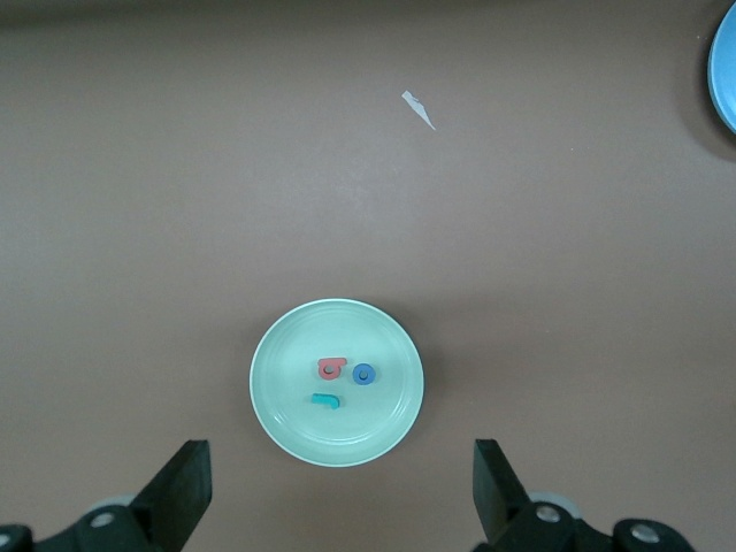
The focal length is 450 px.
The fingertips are 36.2 centimetres off the table.
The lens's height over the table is 51.9 centimetres.
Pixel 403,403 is 1.6 centimetres above the table.
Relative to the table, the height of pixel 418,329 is 0.0 centimetres.
